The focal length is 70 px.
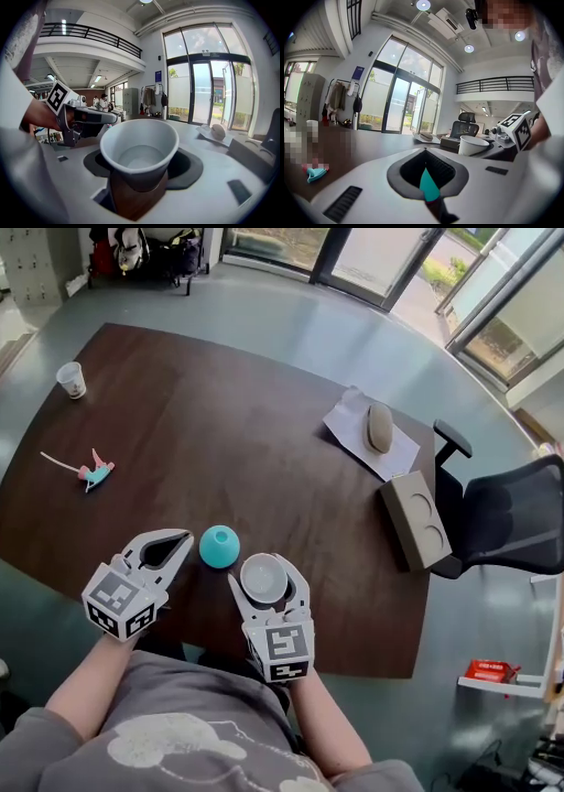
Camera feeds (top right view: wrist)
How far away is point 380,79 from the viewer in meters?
2.156

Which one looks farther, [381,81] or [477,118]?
[477,118]

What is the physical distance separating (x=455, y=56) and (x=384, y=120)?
5.793 metres

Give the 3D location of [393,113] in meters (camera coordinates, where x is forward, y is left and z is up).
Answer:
(2.552, 1.192, -0.059)

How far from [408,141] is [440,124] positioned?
3254 mm

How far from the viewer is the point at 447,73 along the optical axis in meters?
3.736

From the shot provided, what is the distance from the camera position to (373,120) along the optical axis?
2.142 meters

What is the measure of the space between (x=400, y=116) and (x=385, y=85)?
1361 mm

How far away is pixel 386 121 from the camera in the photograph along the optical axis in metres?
2.420

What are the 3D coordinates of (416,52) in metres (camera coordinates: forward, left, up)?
(2.861, 0.391, 3.060)

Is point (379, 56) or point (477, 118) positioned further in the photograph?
point (477, 118)

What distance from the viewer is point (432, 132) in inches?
143.90

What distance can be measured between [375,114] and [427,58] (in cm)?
381.7

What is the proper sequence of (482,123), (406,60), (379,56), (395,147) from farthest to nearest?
(482,123), (406,60), (379,56), (395,147)

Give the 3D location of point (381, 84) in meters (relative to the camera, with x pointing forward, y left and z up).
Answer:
(2.203, 1.595, 1.046)

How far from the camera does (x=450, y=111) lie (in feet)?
13.144

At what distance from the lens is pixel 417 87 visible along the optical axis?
326.1 centimetres

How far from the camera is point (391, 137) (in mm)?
525

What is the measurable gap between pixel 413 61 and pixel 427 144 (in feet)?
11.721

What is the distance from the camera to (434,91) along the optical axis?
11.611ft

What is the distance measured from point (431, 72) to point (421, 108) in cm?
209.0

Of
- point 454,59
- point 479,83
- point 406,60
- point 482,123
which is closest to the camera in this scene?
point 406,60

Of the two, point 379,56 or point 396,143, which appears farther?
point 379,56
